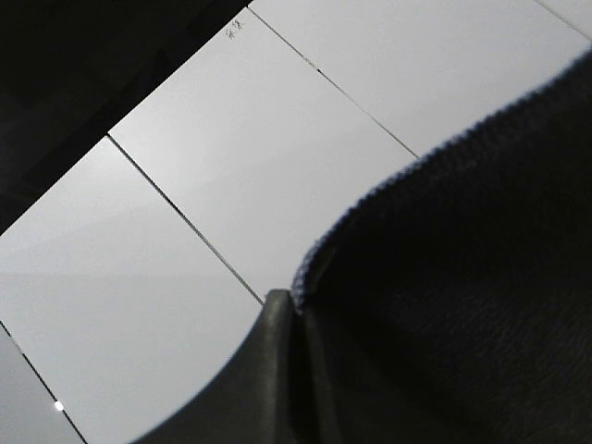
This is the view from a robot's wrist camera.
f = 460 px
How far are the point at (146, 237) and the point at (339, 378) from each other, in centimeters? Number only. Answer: 80.8
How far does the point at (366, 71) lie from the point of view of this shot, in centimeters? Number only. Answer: 87.5
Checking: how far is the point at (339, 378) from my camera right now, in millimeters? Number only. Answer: 77
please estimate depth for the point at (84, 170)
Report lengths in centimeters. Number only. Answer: 91.5
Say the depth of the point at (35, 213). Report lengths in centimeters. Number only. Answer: 90.0
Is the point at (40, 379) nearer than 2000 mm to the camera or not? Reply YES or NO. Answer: YES.
